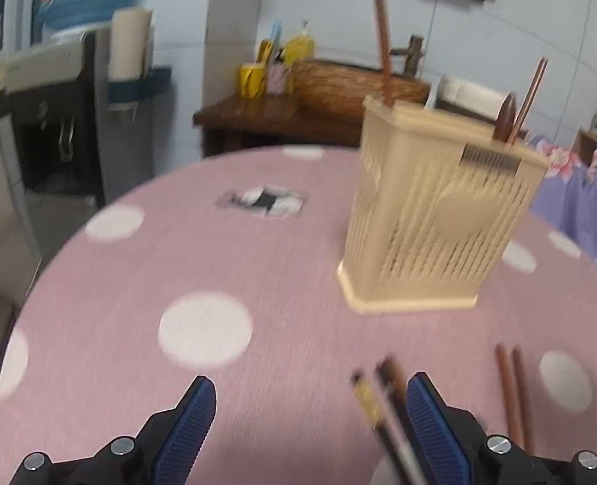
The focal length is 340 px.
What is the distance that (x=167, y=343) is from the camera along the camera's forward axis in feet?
0.716

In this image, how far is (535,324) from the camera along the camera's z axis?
0.272 meters

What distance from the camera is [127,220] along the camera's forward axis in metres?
0.345

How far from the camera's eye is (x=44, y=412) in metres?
0.153

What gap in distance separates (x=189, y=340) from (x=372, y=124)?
0.197 m

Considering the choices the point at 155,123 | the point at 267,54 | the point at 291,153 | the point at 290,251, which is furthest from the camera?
the point at 267,54

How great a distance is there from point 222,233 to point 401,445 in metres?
0.257

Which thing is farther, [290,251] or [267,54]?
[267,54]

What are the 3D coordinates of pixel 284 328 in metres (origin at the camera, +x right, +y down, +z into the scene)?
(-0.011, 0.064, 0.242)

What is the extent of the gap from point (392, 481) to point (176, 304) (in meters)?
0.202

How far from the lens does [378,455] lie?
0.164 metres

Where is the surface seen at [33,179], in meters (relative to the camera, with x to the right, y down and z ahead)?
(-0.742, -0.210, 0.715)

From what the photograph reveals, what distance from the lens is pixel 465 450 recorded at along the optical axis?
61 mm

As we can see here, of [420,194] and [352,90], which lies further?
[352,90]

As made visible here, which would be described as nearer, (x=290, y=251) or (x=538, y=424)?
(x=538, y=424)

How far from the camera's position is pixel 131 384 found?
0.186 metres

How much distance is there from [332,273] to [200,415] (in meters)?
0.221

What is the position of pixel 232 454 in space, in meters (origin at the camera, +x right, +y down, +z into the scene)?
(-0.039, 0.118, 0.158)

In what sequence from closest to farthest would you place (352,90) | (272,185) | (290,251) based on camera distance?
(290,251), (272,185), (352,90)

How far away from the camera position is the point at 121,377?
0.622 feet

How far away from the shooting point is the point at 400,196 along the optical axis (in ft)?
0.668

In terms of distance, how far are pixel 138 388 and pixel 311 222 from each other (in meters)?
0.249

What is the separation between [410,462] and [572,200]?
0.823 m
